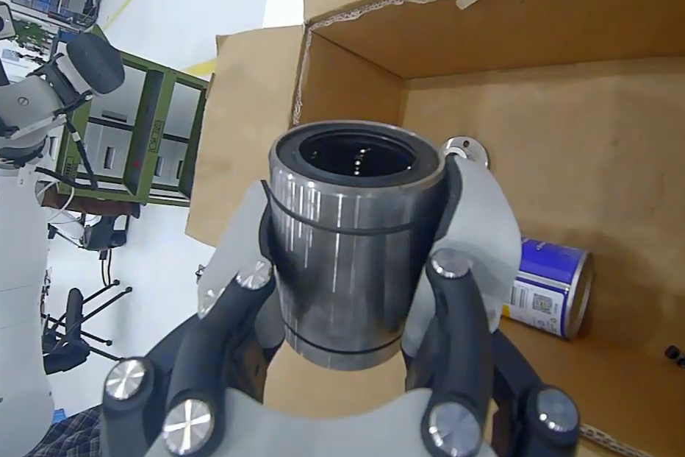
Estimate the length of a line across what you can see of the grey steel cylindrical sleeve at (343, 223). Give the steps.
Real size ≈ 7.9 cm
Endpoints: (293, 348), (384, 124)
Apparent size = √((384 − 293)² + (348 − 124)²) = 242 px
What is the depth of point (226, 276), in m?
0.091
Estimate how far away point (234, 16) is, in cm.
222.1
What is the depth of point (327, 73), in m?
0.334
